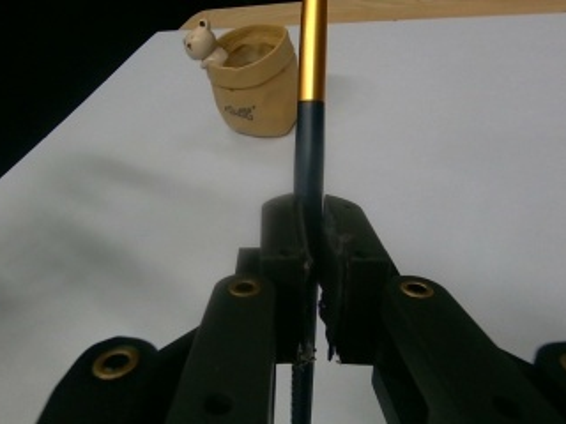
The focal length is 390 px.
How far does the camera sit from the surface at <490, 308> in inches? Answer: approx. 8.1 in
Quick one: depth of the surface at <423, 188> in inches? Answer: approx. 10.5 in
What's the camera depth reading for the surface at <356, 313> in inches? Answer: approx. 3.0 in
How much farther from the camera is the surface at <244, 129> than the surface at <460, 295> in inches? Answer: approx. 5.5 in
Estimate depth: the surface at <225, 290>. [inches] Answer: approx. 2.8 in
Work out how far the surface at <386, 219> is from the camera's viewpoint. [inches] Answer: approx. 10.2 in
